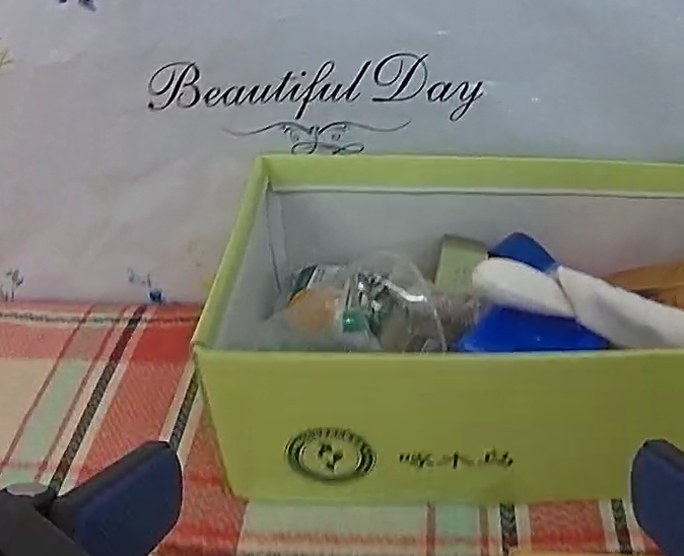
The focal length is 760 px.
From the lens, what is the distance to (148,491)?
123 mm

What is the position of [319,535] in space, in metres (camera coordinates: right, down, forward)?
(-0.011, 0.108, 0.306)

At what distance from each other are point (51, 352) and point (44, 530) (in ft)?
1.135

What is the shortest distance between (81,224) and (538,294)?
0.269 meters

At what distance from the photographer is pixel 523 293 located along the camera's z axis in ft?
1.033

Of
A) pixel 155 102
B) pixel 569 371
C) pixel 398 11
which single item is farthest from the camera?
pixel 155 102

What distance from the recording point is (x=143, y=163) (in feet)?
1.335

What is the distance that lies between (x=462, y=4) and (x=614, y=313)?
0.547 ft

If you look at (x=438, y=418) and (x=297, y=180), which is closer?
(x=438, y=418)

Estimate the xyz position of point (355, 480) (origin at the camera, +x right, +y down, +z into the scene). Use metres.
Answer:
(0.005, 0.084, 0.307)

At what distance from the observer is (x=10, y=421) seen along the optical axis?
1.187 feet

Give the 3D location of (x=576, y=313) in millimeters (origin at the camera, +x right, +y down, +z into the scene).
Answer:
(101, 15, 315)

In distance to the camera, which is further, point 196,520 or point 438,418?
point 196,520

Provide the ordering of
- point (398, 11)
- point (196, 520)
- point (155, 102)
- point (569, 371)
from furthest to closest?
point (155, 102) > point (398, 11) > point (196, 520) > point (569, 371)

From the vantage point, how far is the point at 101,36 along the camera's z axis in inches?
14.34

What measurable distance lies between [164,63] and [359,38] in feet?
0.334

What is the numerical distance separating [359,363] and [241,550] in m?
0.103

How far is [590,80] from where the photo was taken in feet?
1.201

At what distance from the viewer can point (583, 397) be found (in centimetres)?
27.2

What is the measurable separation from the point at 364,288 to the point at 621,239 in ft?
0.491

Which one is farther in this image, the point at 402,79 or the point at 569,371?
the point at 402,79

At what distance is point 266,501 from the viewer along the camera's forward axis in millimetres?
319

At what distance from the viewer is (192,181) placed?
412mm
